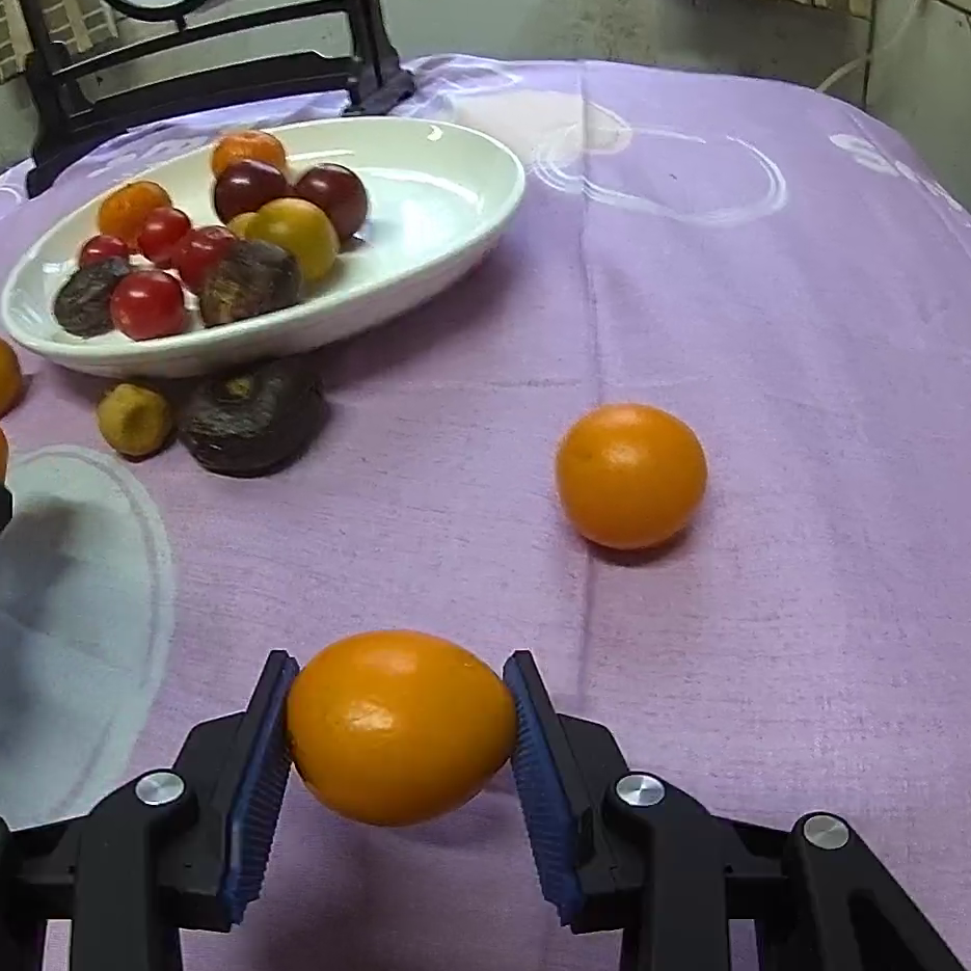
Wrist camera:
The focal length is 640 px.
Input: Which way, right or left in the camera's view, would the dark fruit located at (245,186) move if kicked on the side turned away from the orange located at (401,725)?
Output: Right
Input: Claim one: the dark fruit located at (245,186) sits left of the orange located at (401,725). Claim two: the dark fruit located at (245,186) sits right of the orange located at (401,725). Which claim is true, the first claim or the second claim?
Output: The first claim
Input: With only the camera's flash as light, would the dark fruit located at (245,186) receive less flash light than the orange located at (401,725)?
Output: Yes
